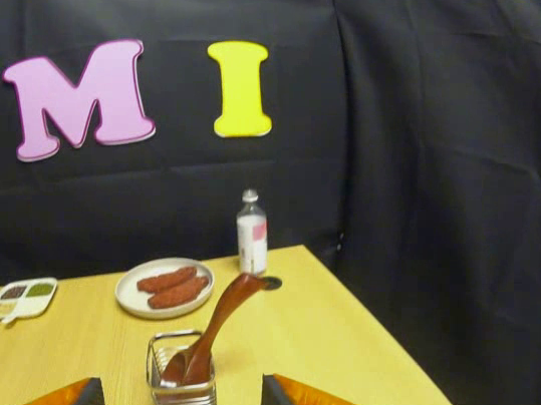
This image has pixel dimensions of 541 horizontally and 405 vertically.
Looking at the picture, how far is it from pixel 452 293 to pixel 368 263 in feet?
1.006

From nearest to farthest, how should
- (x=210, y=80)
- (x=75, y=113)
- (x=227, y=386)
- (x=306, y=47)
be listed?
(x=227, y=386) < (x=75, y=113) < (x=210, y=80) < (x=306, y=47)

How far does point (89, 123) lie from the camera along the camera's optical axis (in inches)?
25.77

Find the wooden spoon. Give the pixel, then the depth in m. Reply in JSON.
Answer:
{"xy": [222, 320], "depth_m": 0.330}

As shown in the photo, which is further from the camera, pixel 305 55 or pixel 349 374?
pixel 305 55

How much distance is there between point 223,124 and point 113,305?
555 millimetres

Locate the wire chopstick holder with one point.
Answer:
[186, 392]

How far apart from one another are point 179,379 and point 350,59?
1.011 metres

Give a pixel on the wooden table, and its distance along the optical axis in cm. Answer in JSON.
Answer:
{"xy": [317, 346], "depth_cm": 44.2}

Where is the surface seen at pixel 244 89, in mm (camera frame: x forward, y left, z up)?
(806, 51, 339)

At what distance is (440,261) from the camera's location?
0.757 metres

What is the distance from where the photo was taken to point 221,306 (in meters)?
0.331

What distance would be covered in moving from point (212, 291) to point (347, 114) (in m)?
0.730

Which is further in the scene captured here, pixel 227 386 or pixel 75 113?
pixel 75 113

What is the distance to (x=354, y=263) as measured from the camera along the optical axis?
1006 mm

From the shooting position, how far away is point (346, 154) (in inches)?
39.29

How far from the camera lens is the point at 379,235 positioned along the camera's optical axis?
92.4cm

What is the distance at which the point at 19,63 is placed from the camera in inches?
20.84

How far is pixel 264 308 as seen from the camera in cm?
54.2

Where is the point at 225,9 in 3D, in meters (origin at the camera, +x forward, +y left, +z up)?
(0.735, 0.072, 0.612)

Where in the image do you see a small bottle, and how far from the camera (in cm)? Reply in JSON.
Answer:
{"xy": [250, 234], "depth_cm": 62.5}
